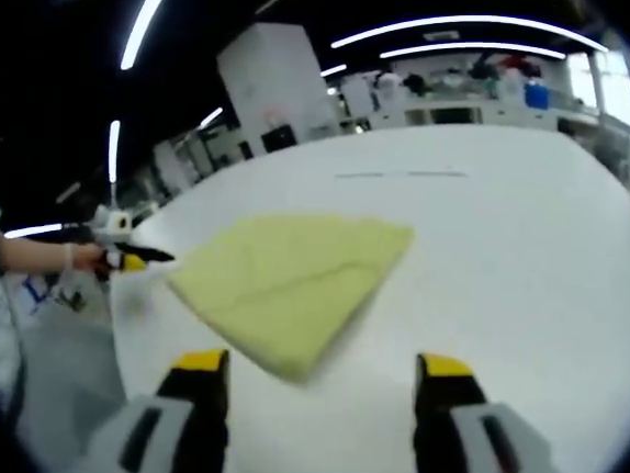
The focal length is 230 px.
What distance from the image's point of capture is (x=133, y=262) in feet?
1.041

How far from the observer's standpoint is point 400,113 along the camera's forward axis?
1989mm

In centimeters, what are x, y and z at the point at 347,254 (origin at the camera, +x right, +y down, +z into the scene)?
(3.6, 2.0, 25.6)

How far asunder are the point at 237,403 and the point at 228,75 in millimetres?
3831

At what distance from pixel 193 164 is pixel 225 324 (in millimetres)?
6231

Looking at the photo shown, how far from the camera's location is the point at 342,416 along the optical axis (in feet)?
0.380

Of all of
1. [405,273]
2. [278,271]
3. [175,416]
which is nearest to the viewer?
[175,416]

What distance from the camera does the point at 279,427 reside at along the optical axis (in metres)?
0.118

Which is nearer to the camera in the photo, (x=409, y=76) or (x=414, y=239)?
(x=414, y=239)

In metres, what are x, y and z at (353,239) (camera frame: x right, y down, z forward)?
(0.048, 0.004, 0.278)

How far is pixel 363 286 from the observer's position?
0.670 feet

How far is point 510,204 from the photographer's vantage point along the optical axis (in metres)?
0.231

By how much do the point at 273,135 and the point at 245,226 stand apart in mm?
2580

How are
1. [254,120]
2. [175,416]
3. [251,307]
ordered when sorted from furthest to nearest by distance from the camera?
[254,120]
[251,307]
[175,416]

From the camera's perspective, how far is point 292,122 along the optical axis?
8.955 ft

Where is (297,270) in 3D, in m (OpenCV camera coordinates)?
(-0.019, 0.039, 0.261)

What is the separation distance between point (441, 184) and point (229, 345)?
15.09 inches

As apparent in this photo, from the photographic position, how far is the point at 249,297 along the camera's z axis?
0.247 metres

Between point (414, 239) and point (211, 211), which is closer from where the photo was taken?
point (414, 239)

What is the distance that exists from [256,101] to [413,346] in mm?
3397

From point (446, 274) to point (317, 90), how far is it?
3.509 meters

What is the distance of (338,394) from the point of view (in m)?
0.131

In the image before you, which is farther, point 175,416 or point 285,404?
point 285,404
